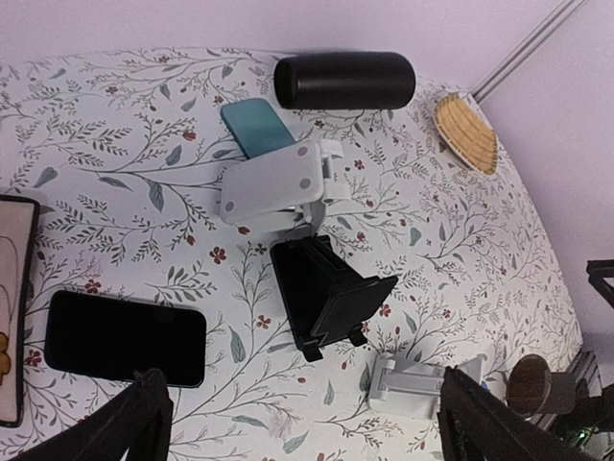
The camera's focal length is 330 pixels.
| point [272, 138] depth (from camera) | 39.6 centimeters. |
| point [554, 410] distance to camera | 31.1 centimeters. |
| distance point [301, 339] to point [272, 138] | 24.0 centimeters. |
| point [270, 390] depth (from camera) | 28.0 centimeters. |
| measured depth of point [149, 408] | 7.7 centimeters. |
